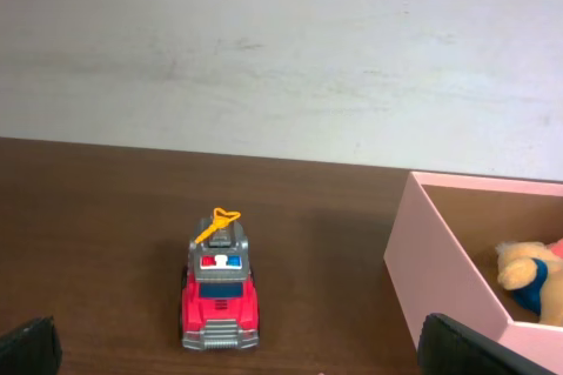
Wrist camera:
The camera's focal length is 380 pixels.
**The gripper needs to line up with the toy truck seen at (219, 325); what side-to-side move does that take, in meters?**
Left: 0.017 m.

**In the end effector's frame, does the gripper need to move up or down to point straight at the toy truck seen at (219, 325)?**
Down.

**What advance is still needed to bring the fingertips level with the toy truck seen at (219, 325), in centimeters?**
About 13.9 cm.

